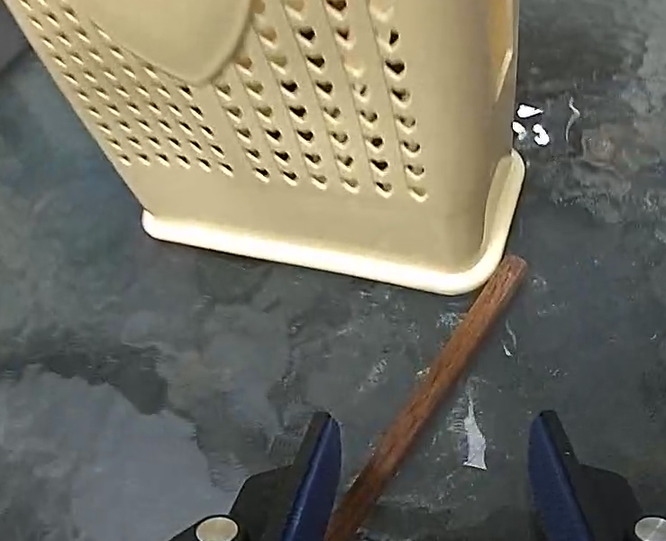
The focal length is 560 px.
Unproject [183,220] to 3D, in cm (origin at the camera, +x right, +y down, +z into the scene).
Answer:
(-5.4, -1.8, 19.3)

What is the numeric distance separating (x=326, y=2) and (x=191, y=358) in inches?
4.48

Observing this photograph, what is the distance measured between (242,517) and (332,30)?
8.9cm

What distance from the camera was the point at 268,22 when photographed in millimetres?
104

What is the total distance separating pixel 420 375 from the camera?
0.145 metres

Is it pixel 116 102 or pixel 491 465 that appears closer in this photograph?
pixel 491 465

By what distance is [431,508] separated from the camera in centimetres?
12.3

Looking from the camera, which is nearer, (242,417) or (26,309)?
(242,417)

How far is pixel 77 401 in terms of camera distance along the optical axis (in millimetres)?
170

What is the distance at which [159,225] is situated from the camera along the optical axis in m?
0.200

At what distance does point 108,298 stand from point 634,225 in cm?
18.3

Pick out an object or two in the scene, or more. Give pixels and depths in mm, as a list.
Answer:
- brown chopstick (433, 395): 135 mm
- cream perforated utensil holder (271, 7): 100 mm

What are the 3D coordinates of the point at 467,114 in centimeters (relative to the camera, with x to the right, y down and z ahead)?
(2.8, -3.3, 11.2)

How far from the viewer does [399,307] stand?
0.522ft

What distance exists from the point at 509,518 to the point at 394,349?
5.6 centimetres

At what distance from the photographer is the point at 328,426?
0.112 m

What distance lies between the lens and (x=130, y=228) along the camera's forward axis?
214 mm

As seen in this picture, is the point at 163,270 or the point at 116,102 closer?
the point at 116,102
